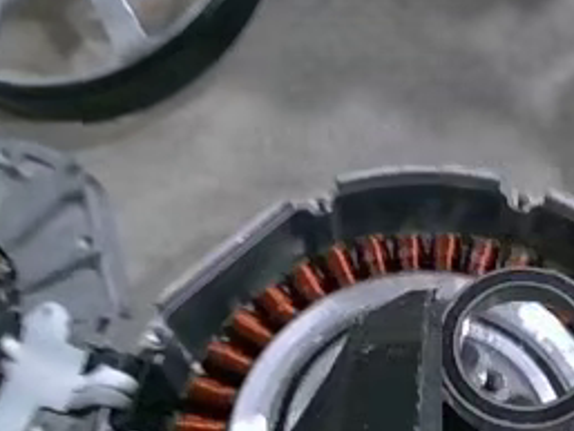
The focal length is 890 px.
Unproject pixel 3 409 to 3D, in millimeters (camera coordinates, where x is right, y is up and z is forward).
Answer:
(-42, -29, 140)

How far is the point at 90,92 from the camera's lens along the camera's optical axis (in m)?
0.187

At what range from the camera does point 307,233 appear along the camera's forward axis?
15.4 cm

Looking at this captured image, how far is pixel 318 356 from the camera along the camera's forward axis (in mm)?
141

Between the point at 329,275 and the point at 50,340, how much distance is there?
0.148ft

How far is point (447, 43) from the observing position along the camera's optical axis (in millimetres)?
204

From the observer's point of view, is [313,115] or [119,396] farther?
[313,115]

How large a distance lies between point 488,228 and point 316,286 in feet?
0.103

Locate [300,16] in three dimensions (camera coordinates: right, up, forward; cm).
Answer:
(0.4, 4.7, 21.3)

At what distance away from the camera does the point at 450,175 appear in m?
0.149

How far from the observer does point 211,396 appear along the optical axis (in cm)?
14.2

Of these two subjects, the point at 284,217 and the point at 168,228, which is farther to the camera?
the point at 168,228

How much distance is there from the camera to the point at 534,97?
0.634 feet

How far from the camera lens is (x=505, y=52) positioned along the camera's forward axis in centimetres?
20.1

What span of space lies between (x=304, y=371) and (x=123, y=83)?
0.256 feet

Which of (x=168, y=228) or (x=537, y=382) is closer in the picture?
(x=537, y=382)

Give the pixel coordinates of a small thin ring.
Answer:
(485, 398)
